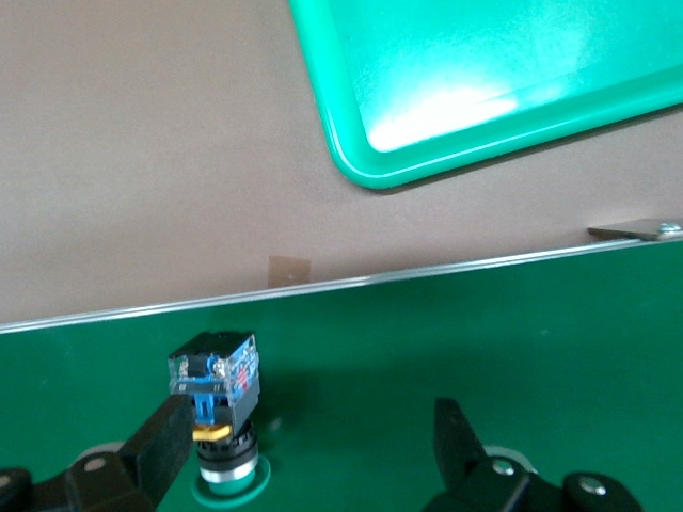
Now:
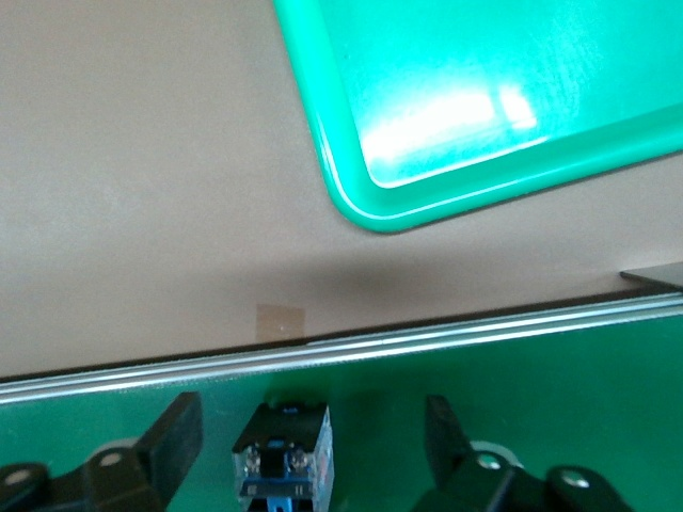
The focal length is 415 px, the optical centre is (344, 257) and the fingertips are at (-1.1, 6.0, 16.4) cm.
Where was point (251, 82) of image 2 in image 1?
[267, 61]
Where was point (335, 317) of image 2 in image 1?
[337, 267]
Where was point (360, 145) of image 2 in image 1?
[359, 114]
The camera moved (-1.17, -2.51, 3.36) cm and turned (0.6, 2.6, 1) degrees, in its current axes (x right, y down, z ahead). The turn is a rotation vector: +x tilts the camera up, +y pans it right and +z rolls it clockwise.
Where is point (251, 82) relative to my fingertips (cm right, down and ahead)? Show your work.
In image 1: (267, 61)
Lens distortion: small, but the shift is too small to rely on once the turn is undone
Depth by eye ≈ 23.0 cm
Right of the camera = (x - centre x) · depth / focal length = (251 - 344) · 23.0 / 415 = -5.2 cm
Down from the camera = (y - centre y) · depth / focal length = (82 - 257) · 23.0 / 415 = -9.7 cm
From the fingertips = (right, down, depth) - fingertips = (-5.2, -9.7, 23.0) - (-1.1, 6.0, 16.4) = (-4.1, -15.7, 6.6) cm
Would the fingertips close on that exact spot? no
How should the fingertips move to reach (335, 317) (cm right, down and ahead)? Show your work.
In image 1: (337, 267)
Lens distortion: small
With the camera's turn undone = (337, 267) rotated by (-0.6, -2.6, -1) degrees = (318, 272)
Parallax in y = 272 - 317 = -45 px
Pixels from centre = 272 - 257 = 15 px
Depth = (focal length · move down - pixels from centre · move ahead) / parallax = (415 · (-2.51) - 15 · 3.36) / (-45) = (-1041.65 - 50.4) / (-45) = -1092.05 / (-45) = 24.3 cm
Right of the camera = (x - centre x) · depth / focal length = (335 - 344) · 24.3 / 415 = -0.5 cm
Down from the camera = (y - centre y) · depth / focal length = (317 - 257) · 24.3 / 415 = 3.5 cm
From the fingertips = (right, down, depth) - fingertips = (-0.5, 3.5, 24.3) - (-1.1, 6.0, 16.4) = (0.6, -2.5, 7.9) cm
Would the fingertips close on that exact spot? no
